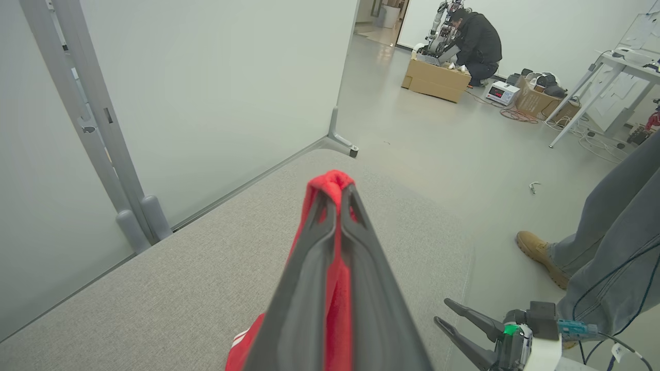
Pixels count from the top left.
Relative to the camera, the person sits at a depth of 2.93 m.
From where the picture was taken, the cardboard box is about 2.51 m away.
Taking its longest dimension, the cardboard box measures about 0.60 m.
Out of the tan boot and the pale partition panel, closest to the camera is the pale partition panel.
